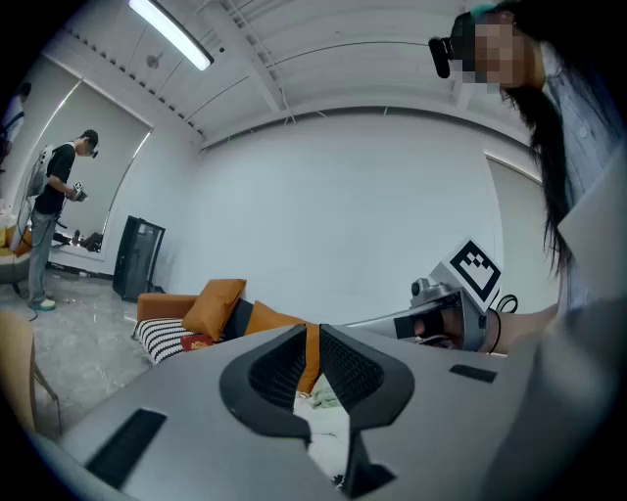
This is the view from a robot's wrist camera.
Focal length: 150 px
Question: From this vantage point, how far off is the point at <205, 229>? Report lengths in m.
Answer: 1.508 m.

Question: Depth ordering question: the book at <195, 342> in front of the point at <250, 282> relative to the camera? Reply YES or NO.
Answer: YES.

Question: From where the camera is, is the point at <196, 347> the more distant one compared to the point at <362, 222>? Reply YES or NO.
Answer: NO.

